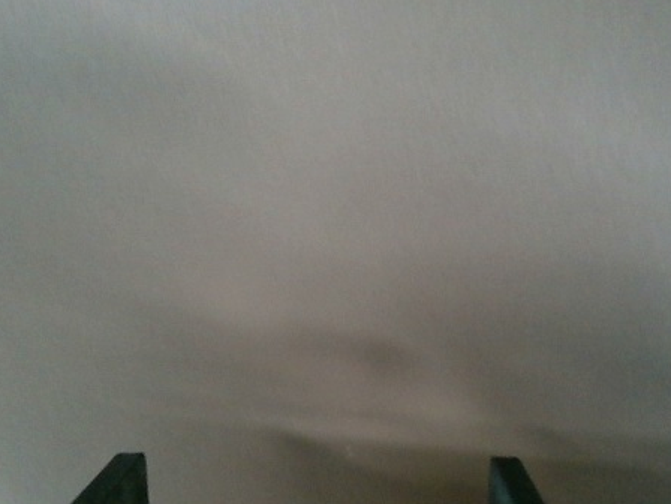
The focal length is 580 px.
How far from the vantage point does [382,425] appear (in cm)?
20.0

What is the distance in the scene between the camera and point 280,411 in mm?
200

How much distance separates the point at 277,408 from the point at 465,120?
114mm

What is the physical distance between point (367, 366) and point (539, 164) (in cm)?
8.6

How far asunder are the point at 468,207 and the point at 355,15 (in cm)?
6.7

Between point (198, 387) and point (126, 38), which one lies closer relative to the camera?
point (126, 38)

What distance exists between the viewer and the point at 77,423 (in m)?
0.203

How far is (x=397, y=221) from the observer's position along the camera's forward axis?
0.606 feet

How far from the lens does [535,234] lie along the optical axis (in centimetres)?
18.4

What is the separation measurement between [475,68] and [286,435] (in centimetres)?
13.6

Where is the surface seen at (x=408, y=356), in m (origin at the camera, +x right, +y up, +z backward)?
(0.025, -0.035, -0.194)

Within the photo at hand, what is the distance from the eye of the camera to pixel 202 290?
19.1 centimetres

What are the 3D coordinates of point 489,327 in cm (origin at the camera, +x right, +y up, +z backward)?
(5.1, -2.5, -19.1)

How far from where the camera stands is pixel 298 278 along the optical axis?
189 millimetres

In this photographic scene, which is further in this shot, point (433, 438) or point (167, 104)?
point (433, 438)

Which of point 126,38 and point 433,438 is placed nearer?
point 126,38

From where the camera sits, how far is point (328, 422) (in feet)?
0.657

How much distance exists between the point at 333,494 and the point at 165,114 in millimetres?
141

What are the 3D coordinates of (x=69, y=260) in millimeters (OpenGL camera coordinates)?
(-86, -3, -190)

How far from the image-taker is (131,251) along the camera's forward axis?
0.189m

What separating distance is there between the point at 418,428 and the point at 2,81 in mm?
173
